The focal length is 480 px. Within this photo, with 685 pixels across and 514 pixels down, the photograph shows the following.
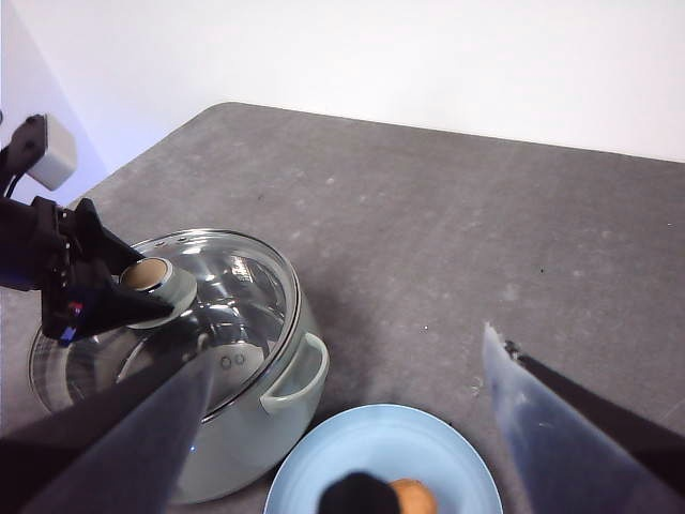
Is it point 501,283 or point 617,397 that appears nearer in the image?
point 617,397

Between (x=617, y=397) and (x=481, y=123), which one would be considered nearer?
(x=617, y=397)

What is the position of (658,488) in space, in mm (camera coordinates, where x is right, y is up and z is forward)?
(45, -34, 70)

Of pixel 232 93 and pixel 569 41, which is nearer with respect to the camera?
pixel 569 41

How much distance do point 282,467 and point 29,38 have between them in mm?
1414

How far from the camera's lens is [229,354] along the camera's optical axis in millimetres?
569

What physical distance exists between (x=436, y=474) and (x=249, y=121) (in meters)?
0.804

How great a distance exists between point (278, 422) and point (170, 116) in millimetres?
1054

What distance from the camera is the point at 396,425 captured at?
469mm

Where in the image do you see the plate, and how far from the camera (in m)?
(322, 471), 0.452 m

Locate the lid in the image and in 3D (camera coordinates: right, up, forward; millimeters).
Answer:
(247, 290), at (-117, -40, 547)

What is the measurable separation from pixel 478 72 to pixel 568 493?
785 millimetres

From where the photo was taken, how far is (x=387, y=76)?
0.868 metres

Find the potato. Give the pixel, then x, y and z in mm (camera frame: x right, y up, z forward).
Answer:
[416, 498], at (51, -188, 375)

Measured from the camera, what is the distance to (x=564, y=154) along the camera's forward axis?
0.765m

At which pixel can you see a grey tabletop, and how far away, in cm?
[450, 225], 68.3 cm

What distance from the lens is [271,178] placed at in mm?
839

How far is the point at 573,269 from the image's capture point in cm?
58.9

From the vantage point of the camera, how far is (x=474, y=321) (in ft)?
1.824

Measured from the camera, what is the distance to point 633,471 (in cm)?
7.5

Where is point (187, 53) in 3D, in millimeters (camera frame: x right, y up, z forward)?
(-362, 449, 1076)
